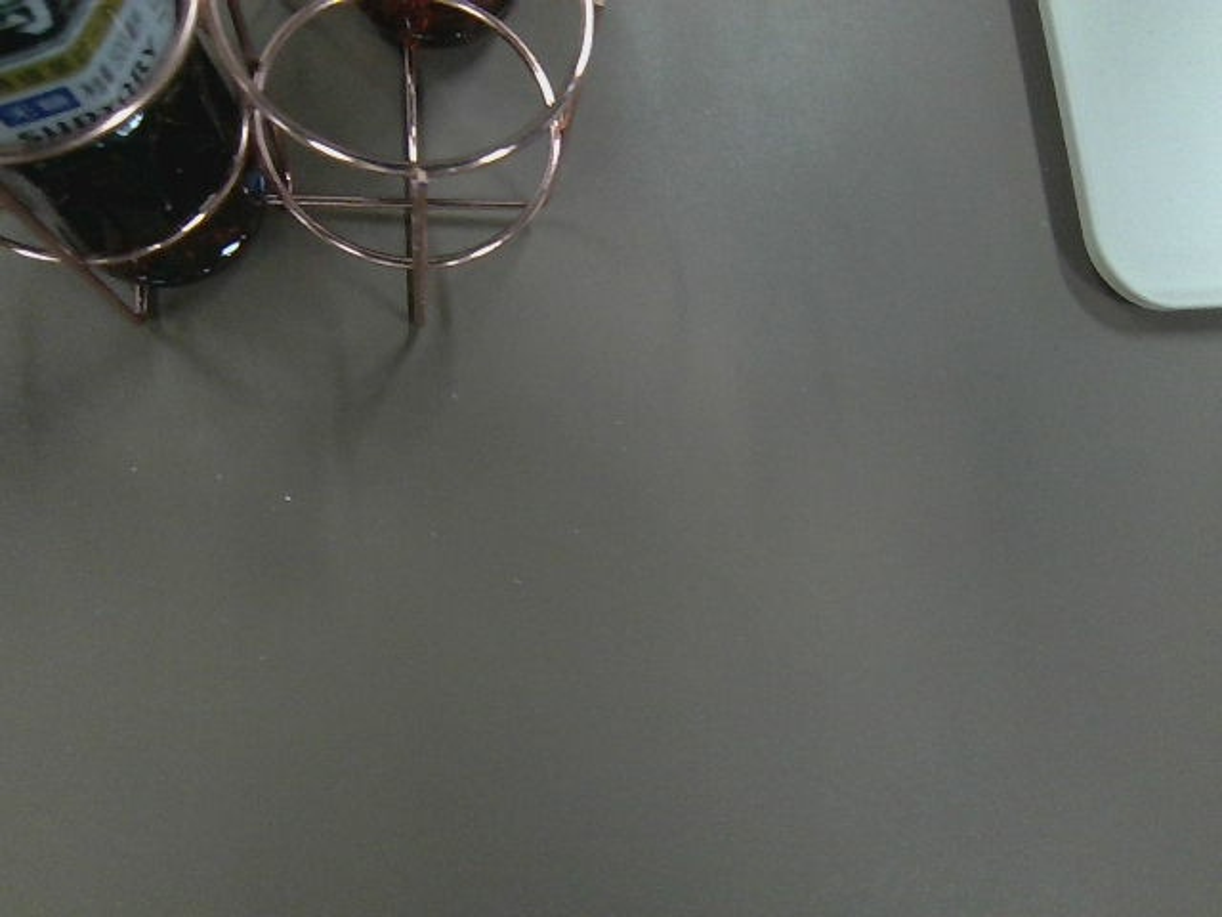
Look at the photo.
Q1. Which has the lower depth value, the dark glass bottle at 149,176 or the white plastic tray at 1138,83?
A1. dark glass bottle

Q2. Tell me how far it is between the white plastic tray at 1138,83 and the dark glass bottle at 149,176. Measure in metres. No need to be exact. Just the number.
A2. 0.39

